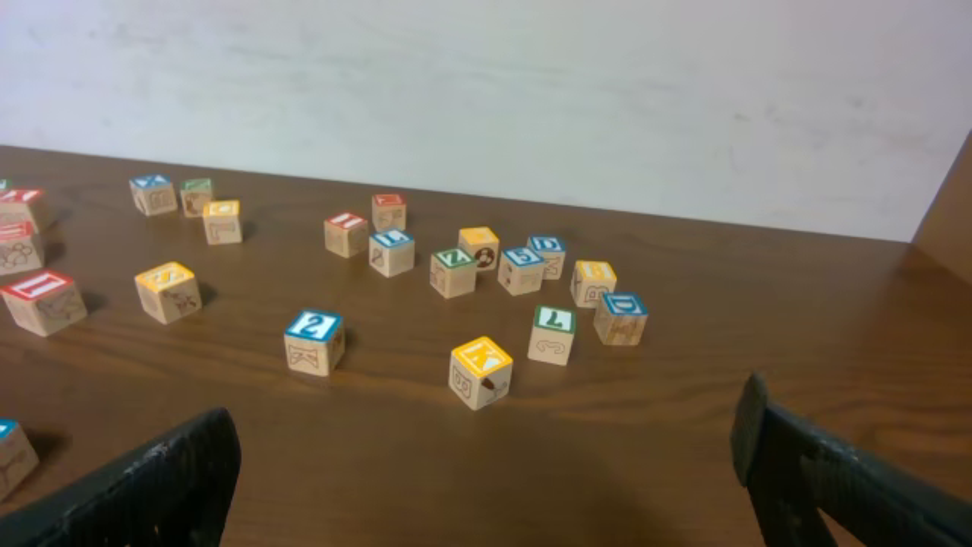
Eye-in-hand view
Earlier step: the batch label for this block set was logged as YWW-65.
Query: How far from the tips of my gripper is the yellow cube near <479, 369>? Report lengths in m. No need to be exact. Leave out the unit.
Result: 0.22
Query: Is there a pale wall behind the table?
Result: Yes, there is.
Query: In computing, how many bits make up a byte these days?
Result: Eight bits
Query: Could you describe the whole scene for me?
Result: A dark wooden tabletop is dotted with small wooden toy blocks whose faces carry letters, numbers and pictures in red, blue, green and yellow. A plain whitish wall runs along the back. Two black gripper fingers reach in from the lower corners, and the right side of the table is mostly empty.
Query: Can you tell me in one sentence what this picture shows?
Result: Wooden alphabet blocks with colourful tops are scattered across a dark brown wooden surface, with two black gripper fingers in the foreground.
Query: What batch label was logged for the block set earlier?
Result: YWW-65
